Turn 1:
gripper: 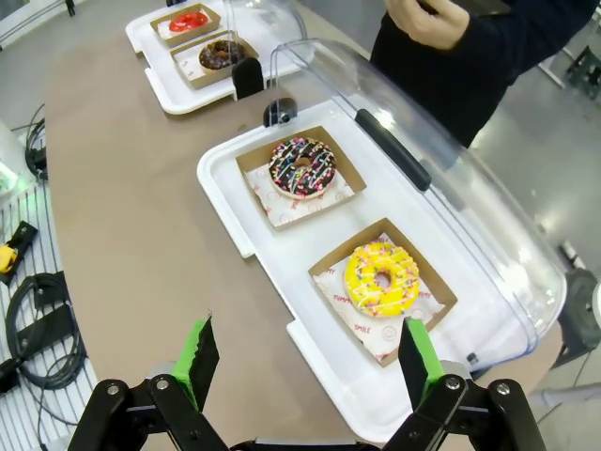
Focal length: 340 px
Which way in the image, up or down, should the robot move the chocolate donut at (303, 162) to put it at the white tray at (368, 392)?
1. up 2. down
2
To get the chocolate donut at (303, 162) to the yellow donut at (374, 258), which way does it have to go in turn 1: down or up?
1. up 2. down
2
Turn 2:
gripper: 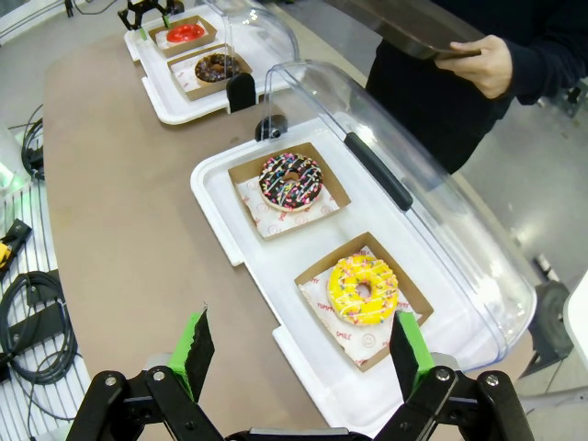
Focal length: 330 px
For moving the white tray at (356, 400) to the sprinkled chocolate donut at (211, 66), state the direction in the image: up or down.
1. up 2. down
1
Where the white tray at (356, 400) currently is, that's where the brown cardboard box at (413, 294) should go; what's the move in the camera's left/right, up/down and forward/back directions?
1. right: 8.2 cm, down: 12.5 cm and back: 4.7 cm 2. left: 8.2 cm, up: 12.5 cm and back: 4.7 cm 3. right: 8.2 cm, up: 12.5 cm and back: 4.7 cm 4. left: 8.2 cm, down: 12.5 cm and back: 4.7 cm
4
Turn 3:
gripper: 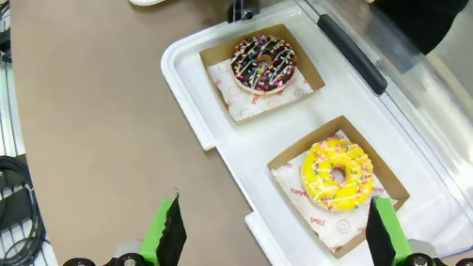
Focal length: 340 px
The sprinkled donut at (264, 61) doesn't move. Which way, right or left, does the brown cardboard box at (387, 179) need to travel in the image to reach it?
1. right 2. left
2
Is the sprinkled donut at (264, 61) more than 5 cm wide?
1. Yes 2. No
1
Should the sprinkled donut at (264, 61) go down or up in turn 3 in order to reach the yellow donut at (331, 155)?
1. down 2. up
1
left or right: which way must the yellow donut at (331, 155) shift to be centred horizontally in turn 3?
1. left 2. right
1
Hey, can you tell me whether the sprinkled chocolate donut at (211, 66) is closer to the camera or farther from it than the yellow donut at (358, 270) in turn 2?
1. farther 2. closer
1
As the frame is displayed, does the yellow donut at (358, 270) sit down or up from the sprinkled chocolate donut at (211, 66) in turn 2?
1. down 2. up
1
